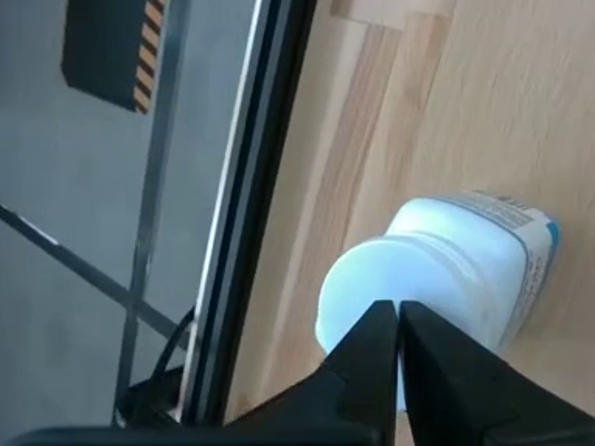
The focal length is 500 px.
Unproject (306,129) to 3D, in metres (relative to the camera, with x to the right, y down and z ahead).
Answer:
(0.006, -0.051, 0.277)

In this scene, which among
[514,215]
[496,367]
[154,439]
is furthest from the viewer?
[514,215]

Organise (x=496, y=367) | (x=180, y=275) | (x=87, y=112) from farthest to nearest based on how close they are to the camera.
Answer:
(x=87, y=112)
(x=180, y=275)
(x=496, y=367)

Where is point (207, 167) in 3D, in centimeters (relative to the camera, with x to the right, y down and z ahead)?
(-27.2, -17.2, 159.5)

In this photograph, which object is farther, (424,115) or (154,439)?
(424,115)

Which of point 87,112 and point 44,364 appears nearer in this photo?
point 87,112

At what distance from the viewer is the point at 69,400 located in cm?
226.2

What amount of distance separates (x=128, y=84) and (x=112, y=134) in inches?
8.10

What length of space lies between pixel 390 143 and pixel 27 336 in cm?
257.4

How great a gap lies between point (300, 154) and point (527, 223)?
0.15m

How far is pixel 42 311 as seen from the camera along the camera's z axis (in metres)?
2.31

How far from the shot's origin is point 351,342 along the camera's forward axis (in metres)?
0.08

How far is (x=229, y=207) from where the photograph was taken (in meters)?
0.29

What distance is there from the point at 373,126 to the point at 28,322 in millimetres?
2523

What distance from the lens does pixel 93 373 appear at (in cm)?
211.9

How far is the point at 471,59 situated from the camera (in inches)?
6.95

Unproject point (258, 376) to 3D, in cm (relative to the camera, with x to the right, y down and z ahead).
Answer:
(-2.3, 9.6, 31.5)

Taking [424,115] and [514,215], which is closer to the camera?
[514,215]

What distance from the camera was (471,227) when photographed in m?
0.13

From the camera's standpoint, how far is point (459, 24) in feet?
0.58

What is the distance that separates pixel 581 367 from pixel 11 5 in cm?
254.9

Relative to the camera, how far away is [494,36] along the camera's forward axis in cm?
17.1

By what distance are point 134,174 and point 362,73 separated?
167.8 cm
